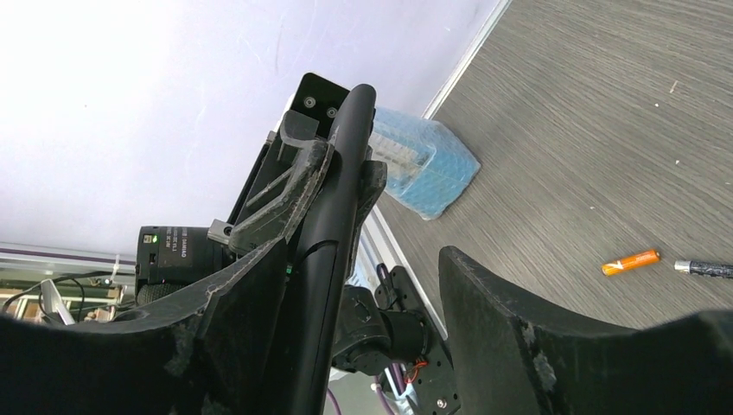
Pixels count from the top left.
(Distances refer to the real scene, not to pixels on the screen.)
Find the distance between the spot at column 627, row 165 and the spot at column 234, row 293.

Best guess: 363 mm.

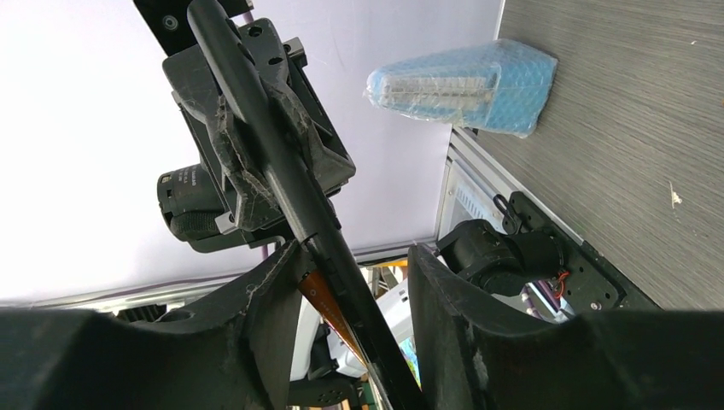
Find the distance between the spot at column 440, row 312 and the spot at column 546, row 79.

Best guess: 434 mm.

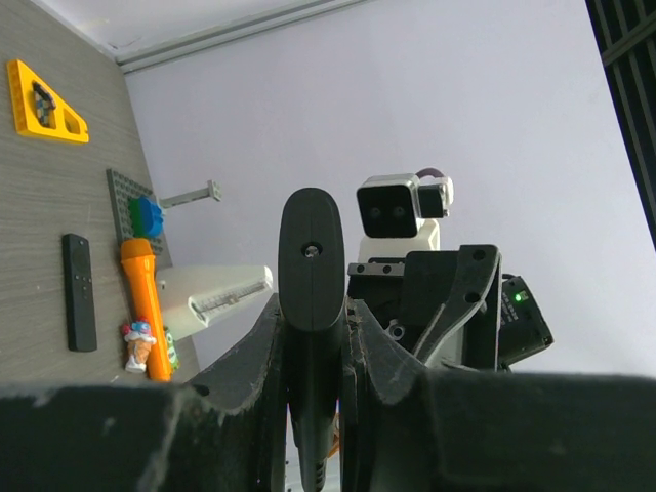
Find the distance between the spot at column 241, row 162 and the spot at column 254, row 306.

Best guess: 296 mm.

